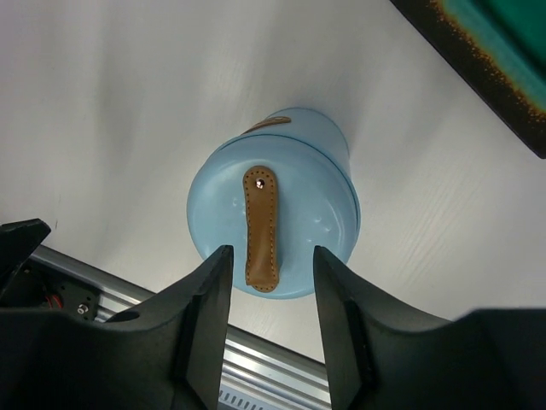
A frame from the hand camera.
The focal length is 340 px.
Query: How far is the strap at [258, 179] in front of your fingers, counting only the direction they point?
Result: roughly 49 millimeters
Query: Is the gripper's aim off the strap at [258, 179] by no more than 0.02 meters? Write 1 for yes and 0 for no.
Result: 1
